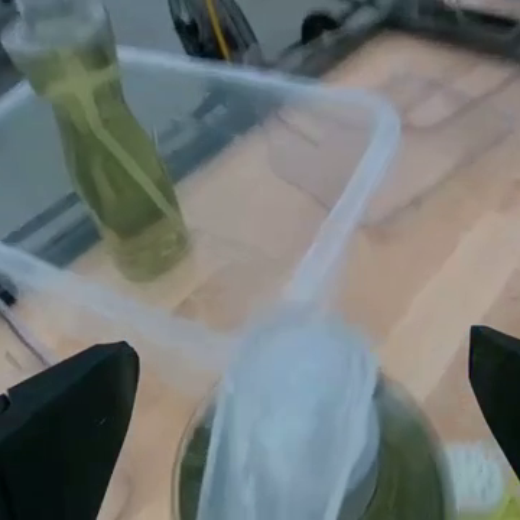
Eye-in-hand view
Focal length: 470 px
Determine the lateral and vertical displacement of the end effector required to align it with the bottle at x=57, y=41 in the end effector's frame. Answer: 11.9 cm left, 8.4 cm up
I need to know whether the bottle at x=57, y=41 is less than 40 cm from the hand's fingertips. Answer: yes
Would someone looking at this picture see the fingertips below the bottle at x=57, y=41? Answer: yes
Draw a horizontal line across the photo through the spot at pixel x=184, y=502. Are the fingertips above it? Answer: yes
